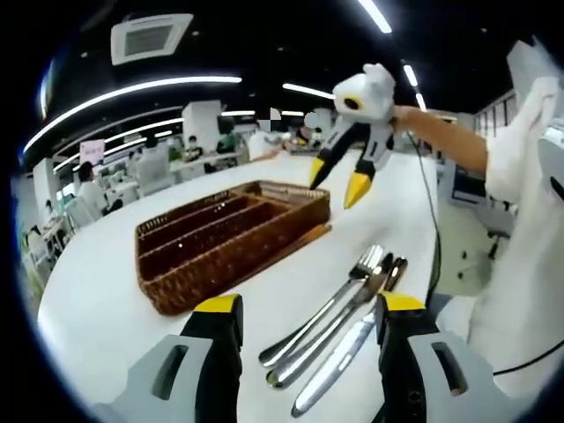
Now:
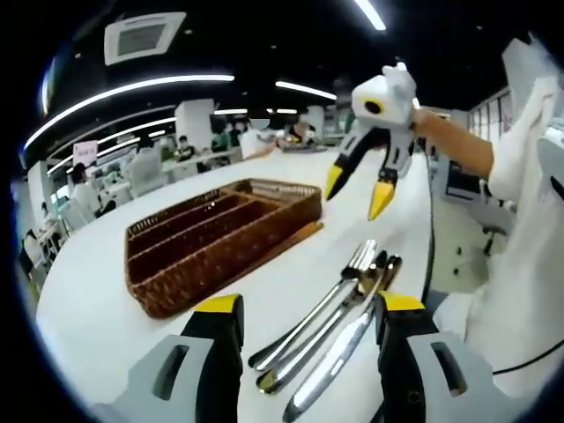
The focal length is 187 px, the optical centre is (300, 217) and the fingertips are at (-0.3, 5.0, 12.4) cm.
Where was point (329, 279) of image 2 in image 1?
[337, 280]
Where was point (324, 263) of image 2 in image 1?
[332, 264]
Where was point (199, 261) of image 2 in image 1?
[212, 260]
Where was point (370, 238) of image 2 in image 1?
[377, 242]
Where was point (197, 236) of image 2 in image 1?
[208, 236]
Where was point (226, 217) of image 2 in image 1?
[237, 217]
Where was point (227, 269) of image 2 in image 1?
[238, 268]
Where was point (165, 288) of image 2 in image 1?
[177, 286]
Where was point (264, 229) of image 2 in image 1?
[274, 230]
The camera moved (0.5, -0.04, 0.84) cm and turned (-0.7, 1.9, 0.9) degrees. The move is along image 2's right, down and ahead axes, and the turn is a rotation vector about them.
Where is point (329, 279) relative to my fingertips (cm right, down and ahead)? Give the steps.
In image 1: (337, 280)
Lens distortion: small
With the camera's turn undone = (337, 280) rotated by (0.7, -1.9, -0.9) degrees = (331, 277)
Disparity in x = 331 − 329 = 2 px, too small to triangulate
Estimated depth ≈ 20.8 cm
Right of the camera ≈ 3.3 cm
Down from the camera ≈ 7.3 cm
From the fingertips = (right, down, depth) − fingertips = (3.3, 7.3, 20.8) − (-0.3, 5.0, 12.4) = (3.6, 2.3, 8.4) cm
Between the fingers? no
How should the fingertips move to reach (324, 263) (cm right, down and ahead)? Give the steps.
In image 1: (332, 264)
Lens distortion: small
With the camera's turn undone = (332, 264) rotated by (0.7, -1.9, -0.9) degrees = (326, 261)
Disparity in x = 326 − 324 = 2 px, too small to triangulate
Estimated depth ≈ 23.8 cm
Right of the camera ≈ 3.1 cm
Down from the camera ≈ 6.0 cm
From the fingertips = (right, down, depth) − fingertips = (3.1, 6.0, 23.8) − (-0.3, 5.0, 12.4) = (3.4, 1.0, 11.4) cm
Between the fingers? no
